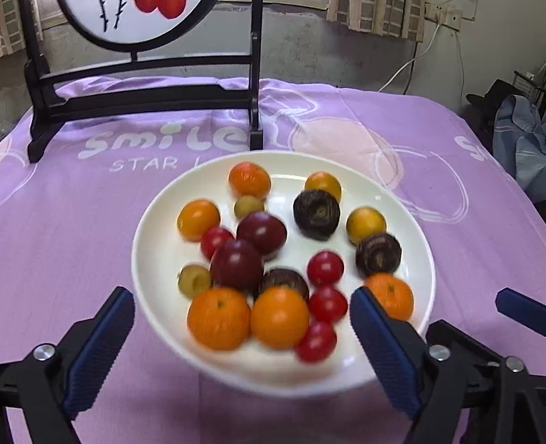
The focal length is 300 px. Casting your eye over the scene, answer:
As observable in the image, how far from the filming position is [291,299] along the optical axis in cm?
18.1

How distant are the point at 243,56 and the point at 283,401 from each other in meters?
0.386

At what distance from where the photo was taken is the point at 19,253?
0.735 ft

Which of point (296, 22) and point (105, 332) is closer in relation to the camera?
point (105, 332)

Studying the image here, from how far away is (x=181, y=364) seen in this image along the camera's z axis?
190mm

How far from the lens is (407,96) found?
54.6 centimetres

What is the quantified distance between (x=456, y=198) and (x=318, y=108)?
0.258 meters

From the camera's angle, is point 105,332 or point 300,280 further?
point 300,280

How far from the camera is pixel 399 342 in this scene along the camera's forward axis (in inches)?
3.20

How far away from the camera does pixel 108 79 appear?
19.61 inches

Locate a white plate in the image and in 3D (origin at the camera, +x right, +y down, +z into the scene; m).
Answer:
(353, 363), at (0.058, 0.099, 0.190)

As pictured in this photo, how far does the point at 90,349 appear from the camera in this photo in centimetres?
7.0

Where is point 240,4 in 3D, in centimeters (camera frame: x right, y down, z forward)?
(-8.6, -70.1, 78.2)

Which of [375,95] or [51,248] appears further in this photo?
[375,95]

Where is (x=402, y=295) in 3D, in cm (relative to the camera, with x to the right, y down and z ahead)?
(9.3, 5.3, 19.6)

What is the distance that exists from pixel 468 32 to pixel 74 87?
137.4 centimetres

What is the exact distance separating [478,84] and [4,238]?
156.9 cm

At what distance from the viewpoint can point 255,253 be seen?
19.6cm
